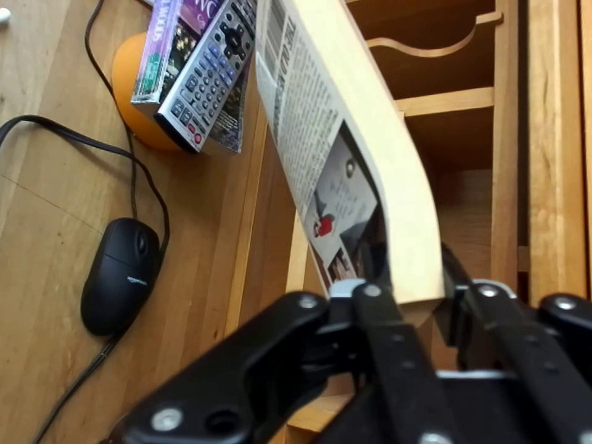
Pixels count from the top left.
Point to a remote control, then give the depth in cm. [208, 81], 40.0 cm
